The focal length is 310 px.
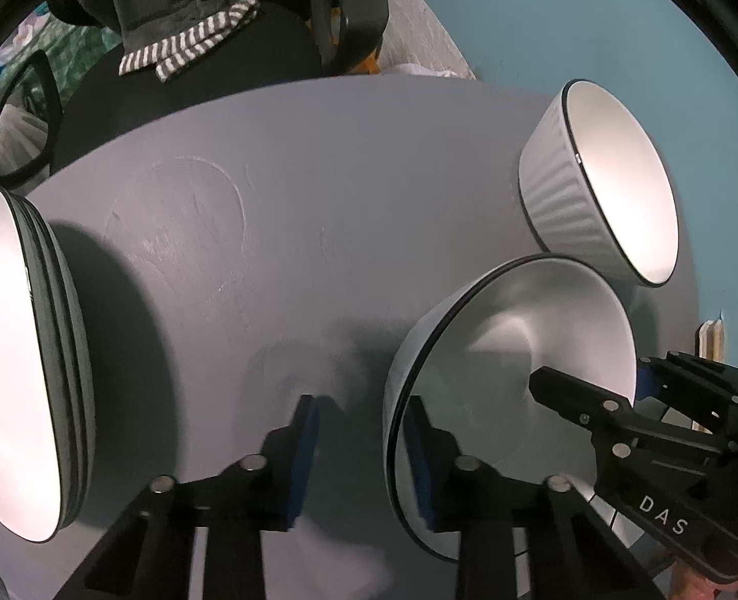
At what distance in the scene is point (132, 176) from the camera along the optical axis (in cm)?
11.6

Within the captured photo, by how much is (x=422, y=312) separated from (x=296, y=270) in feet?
0.197

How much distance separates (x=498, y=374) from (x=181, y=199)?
0.175m

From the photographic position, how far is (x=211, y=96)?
0.337 metres

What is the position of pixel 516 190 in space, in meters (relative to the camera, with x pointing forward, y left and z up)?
(0.160, -0.086, 0.065)

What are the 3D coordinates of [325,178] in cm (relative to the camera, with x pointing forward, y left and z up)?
(13.7, 2.0, 5.7)

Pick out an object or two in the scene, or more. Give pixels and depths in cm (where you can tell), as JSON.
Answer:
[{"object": "grey table", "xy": [309, 209], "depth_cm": 13.5}, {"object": "larger ribbed bowl", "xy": [615, 183]}, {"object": "black chair", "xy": [208, 81], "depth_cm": 33.6}]

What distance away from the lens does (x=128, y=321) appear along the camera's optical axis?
0.373ft

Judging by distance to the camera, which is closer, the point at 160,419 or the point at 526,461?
the point at 160,419

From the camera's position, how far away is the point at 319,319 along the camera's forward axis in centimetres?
13.4

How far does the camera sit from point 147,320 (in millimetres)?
116

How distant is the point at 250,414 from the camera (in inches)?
4.90

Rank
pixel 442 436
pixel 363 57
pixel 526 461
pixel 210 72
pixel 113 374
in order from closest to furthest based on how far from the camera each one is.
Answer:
pixel 442 436 < pixel 113 374 < pixel 526 461 < pixel 363 57 < pixel 210 72

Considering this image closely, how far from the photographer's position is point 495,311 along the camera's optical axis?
0.135m

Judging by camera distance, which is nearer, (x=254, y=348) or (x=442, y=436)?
(x=442, y=436)

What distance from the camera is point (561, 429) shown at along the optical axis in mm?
133

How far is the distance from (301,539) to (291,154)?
193 mm

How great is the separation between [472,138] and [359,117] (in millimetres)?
66
